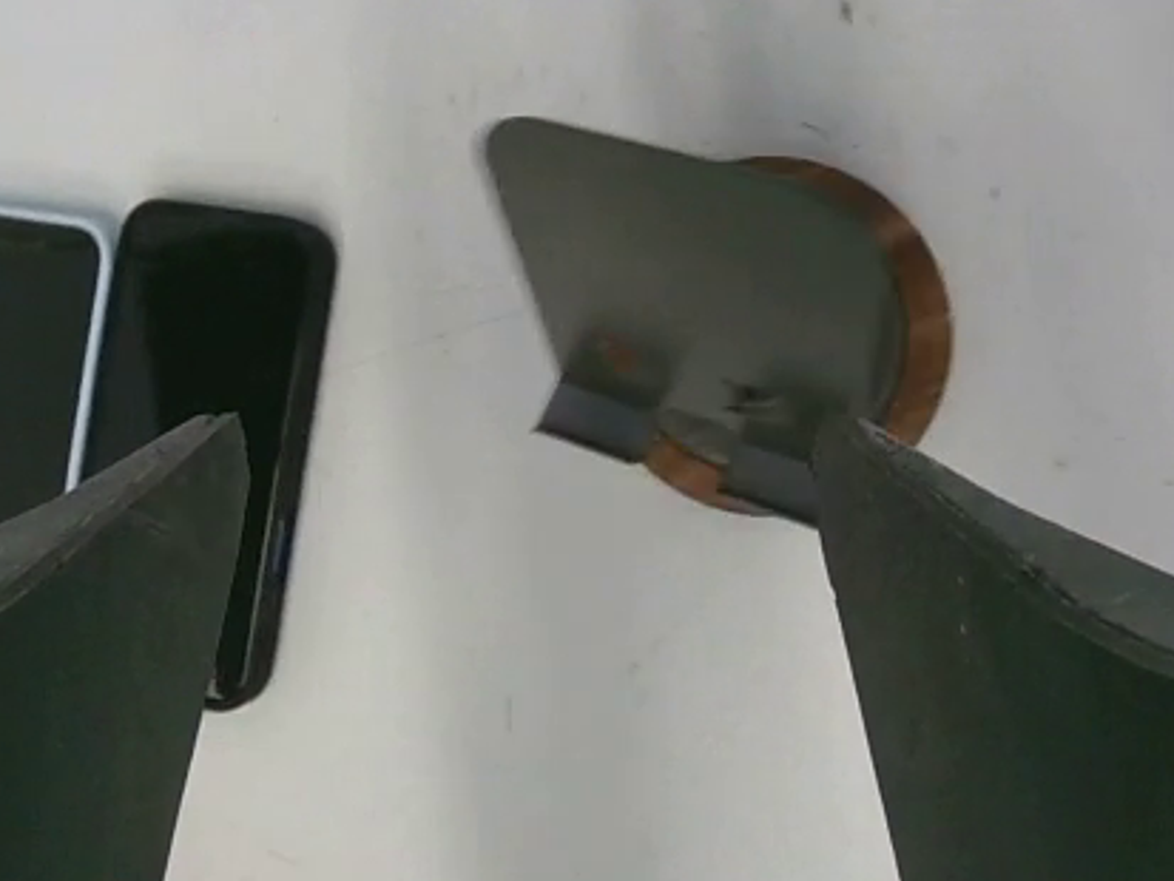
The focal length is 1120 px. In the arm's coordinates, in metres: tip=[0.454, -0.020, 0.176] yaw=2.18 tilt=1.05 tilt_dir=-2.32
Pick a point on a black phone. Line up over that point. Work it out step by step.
Black phone: at (223, 291)
Going straight down, the gripper lands at: (684, 441)
Error right in the picture ≈ -0.157 m
Error up in the picture ≈ 0.049 m
Picture right, in the arm's axes = (cos(yaw), sin(yaw)) = (cos(2.18), sin(2.18)) = (-0.572, 0.820)
Picture up, in the arm's axes = (-sin(yaw), cos(yaw)) = (-0.820, -0.572)
Move = error right × picture right + error up × picture up = -0.157 × (-0.572, 0.820) + 0.049 × (-0.820, -0.572) = (0.050, -0.157) m
Target = tip + move = (0.454, -0.020) + (0.050, -0.157) = (0.504, -0.177) m
Length of the move = √(0.050² + (-0.157)²) = 0.165 m
Lined up before the move (within 0.02 m)? 0.165 ≥ 0.02, so no
